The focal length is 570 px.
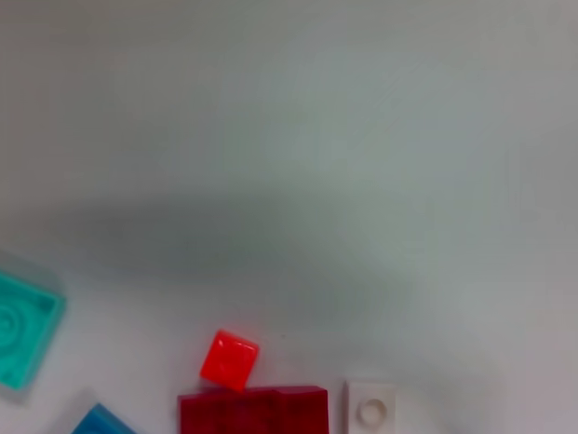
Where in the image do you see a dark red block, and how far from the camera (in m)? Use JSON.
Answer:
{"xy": [252, 414], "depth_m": 0.188}

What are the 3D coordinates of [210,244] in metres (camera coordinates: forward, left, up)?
(0.201, 0.028, -0.010)

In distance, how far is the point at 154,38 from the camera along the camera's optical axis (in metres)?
0.21

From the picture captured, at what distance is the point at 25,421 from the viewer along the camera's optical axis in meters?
0.19

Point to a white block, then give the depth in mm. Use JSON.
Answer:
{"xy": [370, 406], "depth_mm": 198}

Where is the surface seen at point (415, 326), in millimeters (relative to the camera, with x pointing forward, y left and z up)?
(201, -45, -39)

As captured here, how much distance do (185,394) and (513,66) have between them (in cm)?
16.7

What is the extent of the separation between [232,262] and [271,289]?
17mm

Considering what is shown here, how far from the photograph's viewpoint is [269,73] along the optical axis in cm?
20.8

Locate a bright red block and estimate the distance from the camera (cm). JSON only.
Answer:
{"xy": [229, 359], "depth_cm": 19.1}

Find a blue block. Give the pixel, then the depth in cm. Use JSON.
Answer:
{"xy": [97, 426], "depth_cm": 18.6}

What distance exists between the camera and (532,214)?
207mm

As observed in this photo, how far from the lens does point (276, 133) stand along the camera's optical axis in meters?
0.21

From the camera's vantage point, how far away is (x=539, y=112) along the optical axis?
211mm

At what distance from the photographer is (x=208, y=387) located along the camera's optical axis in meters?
0.20

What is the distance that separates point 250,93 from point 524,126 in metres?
0.10

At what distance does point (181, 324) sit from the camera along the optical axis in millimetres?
198

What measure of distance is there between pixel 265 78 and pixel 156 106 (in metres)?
0.04

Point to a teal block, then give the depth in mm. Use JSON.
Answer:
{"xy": [18, 332], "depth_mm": 189}
